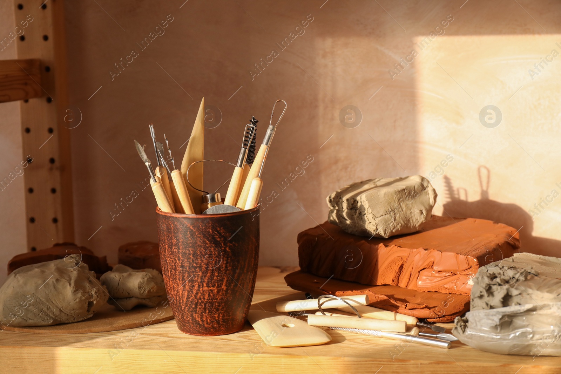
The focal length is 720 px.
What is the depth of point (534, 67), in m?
0.855
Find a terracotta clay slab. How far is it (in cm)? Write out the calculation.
Location: (410, 255)
Endpoints: (299, 258), (519, 246)
Size in the image = sqrt((519 - 299)^2 + (258 - 246)^2) = 220 px
Physical size: about 23.5 cm
Depth = focal length * physical size / size in the image = 720 * 23.5 / 220 = 76.9 cm
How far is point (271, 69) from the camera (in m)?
0.932
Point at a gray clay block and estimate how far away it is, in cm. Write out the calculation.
Location: (383, 205)
Endpoints: (329, 212), (436, 199)
Size in the image = sqrt((436 - 329)^2 + (212 - 199)^2) = 108 px
Physical size: about 11.8 cm
Depth = focal length * physical size / size in the image = 720 * 11.8 / 108 = 78.7 cm
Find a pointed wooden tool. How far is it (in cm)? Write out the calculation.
Location: (195, 156)
Endpoints: (195, 213), (203, 97)
Size in the image = sqrt((203 - 195)^2 + (213 - 97)^2) = 116 px
Physical size: about 11.6 cm
Depth = focal length * physical size / size in the image = 720 * 11.6 / 116 = 72.0 cm
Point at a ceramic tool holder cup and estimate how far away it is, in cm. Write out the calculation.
Location: (210, 269)
Endpoints: (207, 215), (212, 334)
Size in the image = sqrt((212 - 207)^2 + (334 - 215)^2) = 119 px
Physical size: about 11.2 cm
Depth = focal length * physical size / size in the image = 720 * 11.2 / 119 = 67.8 cm
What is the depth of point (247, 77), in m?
0.936
